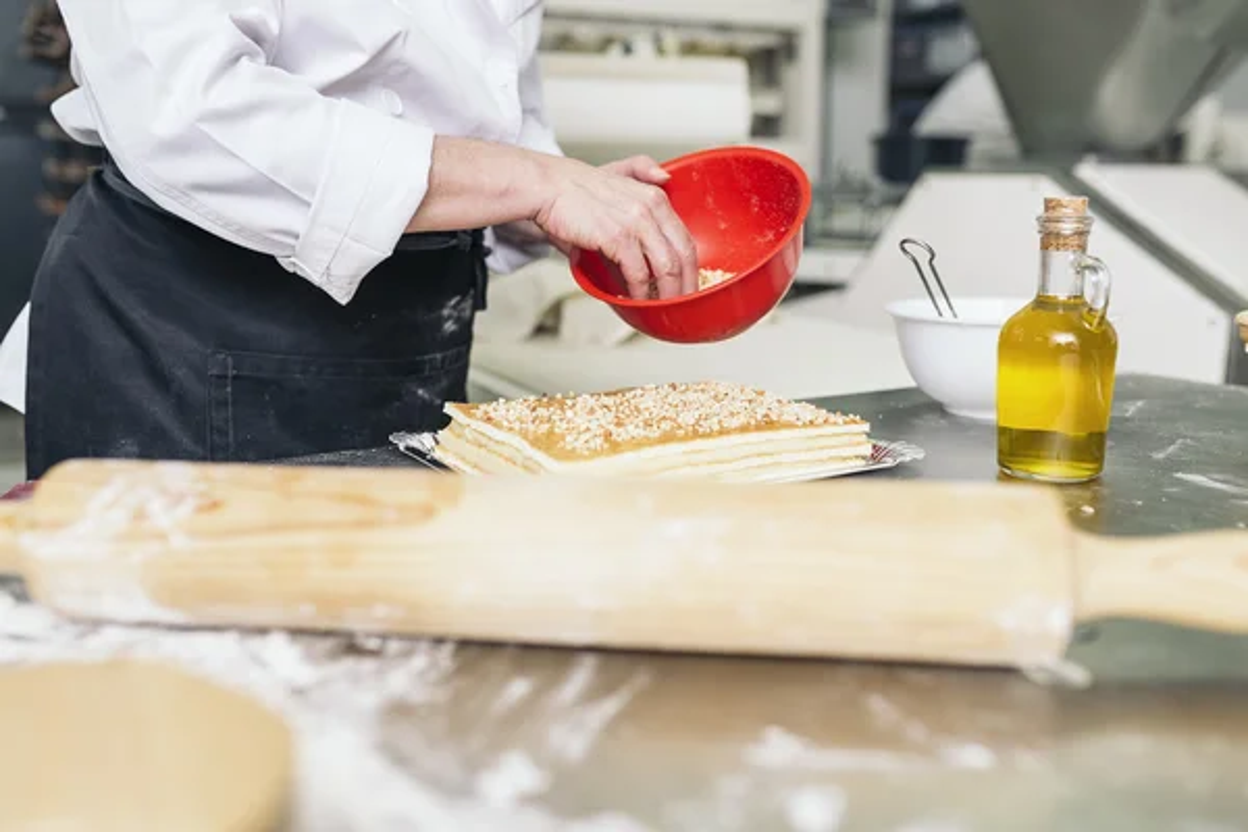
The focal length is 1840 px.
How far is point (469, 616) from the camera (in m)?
1.061
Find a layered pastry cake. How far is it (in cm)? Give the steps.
Position in the image: (654, 433)
Opposite edges: (442, 433), (870, 442)
Size in the image = √((870 - 442)² + (442 - 433)²) = 428 px
True size ≈ 30.7 cm
Depth = focal length × true size / size in the image = 1840 × 30.7 / 428 = 132.0 cm
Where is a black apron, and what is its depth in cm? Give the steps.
Position in the image: (234, 342)
Opposite edges: (30, 338), (466, 346)
Size in the image = √((466 - 30)² + (346 - 338)²) = 436 px
True size ≈ 39.4 cm
Depth = focal length × true size / size in the image = 1840 × 39.4 / 436 = 166.3 cm
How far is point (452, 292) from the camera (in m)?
1.757
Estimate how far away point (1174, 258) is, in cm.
220.3
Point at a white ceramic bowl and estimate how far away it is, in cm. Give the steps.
Position in the image: (955, 350)
Opposite edges: (926, 298), (986, 421)
Size in the image = √((986 - 926)² + (421 - 298)²) = 137 px
True size ≈ 11.5 cm
Depth = focal length × true size / size in the image = 1840 × 11.5 / 137 = 154.5 cm
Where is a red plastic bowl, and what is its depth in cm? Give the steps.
Position in the image: (724, 238)
Opposite edges: (635, 327), (797, 165)
Size in the image = √((797 - 635)² + (327 - 165)²) = 229 px
True size ≈ 19.9 cm
Depth = focal length × true size / size in the image = 1840 × 19.9 / 229 = 159.9 cm
